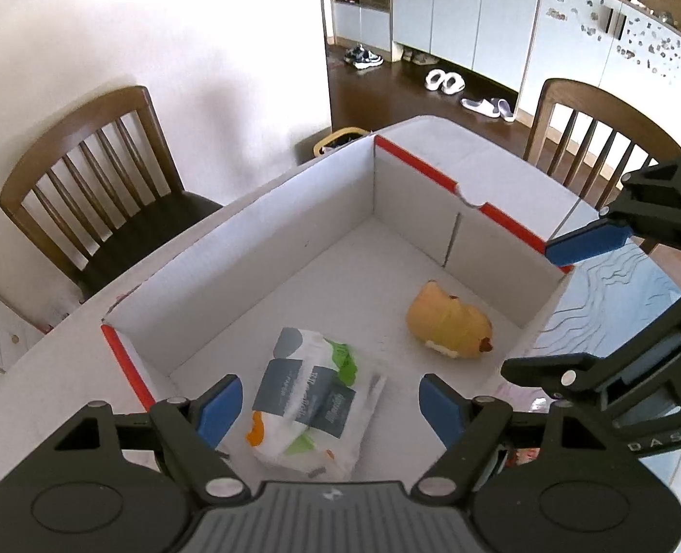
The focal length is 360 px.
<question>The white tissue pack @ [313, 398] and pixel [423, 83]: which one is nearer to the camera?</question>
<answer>white tissue pack @ [313, 398]</answer>
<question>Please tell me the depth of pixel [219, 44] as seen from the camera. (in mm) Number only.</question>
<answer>814</answer>
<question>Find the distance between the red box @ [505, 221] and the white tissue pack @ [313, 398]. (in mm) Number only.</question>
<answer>194</answer>
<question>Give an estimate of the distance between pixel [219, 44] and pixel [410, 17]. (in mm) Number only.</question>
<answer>1721</answer>
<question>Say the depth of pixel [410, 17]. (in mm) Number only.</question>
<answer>1911</answer>
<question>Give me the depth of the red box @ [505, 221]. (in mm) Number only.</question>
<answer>258</answer>
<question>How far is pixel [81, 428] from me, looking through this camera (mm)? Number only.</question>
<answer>70</answer>
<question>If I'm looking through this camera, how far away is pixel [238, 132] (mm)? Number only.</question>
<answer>1067</answer>
